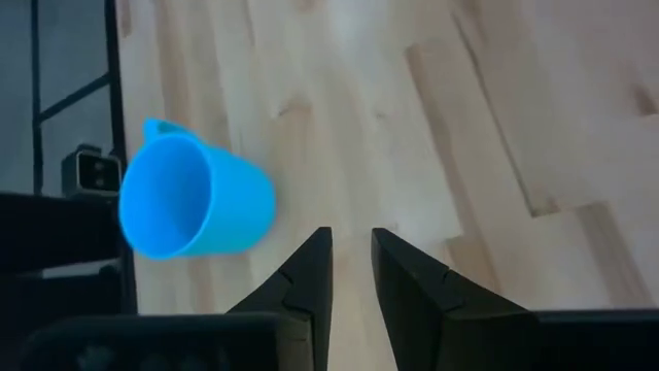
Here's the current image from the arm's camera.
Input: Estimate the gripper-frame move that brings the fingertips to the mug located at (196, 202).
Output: Left: 12.6 centimetres, then down: 6.1 centimetres, then forward: 17.2 centimetres
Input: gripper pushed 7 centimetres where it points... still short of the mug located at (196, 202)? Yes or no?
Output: Yes
